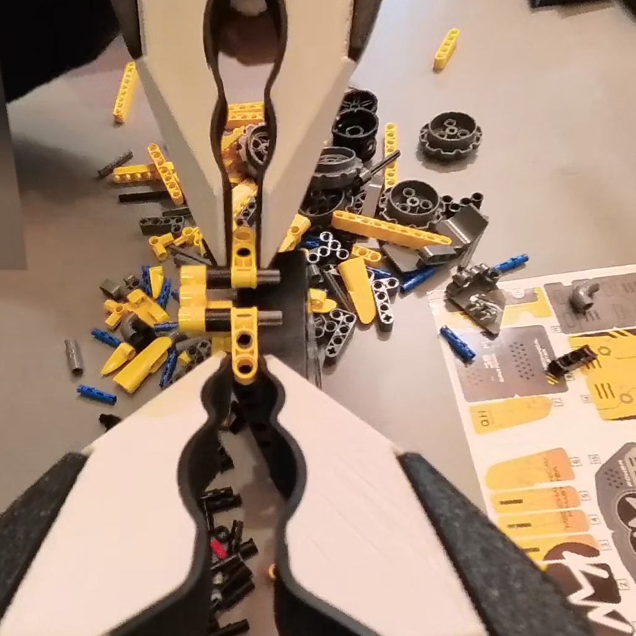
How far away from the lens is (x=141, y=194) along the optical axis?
1.190 feet

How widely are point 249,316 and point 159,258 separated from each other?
7.87 inches

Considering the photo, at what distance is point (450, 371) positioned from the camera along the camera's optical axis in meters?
0.28

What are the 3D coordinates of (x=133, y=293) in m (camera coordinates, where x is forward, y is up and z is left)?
(0.305, 0.013, 0.116)

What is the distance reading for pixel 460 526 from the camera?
0.08m

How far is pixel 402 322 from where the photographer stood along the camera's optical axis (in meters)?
0.30

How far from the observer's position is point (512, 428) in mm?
257

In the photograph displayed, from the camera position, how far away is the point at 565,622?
0.07m

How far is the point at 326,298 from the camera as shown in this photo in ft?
1.00

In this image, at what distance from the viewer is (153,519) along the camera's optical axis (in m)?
0.07

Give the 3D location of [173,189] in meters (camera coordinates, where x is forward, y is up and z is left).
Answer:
(0.354, 0.085, 0.102)

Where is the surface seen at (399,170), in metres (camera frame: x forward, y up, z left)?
(0.373, 0.094, -0.051)

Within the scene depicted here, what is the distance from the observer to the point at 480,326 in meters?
0.29
